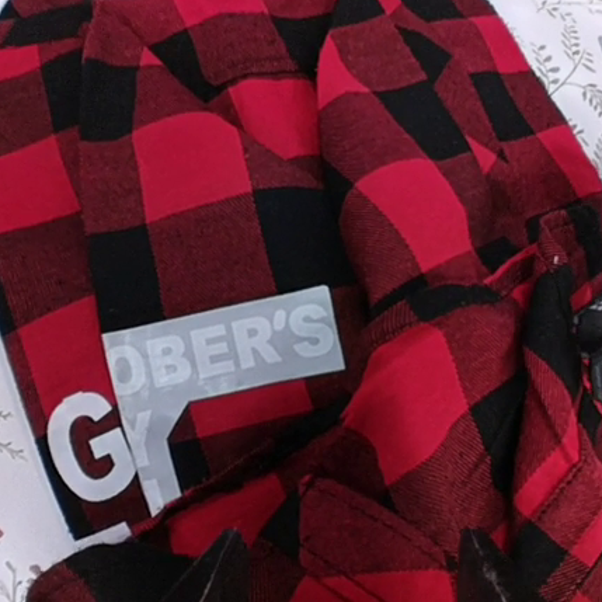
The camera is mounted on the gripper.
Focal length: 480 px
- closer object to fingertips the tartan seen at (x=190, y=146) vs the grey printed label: The grey printed label
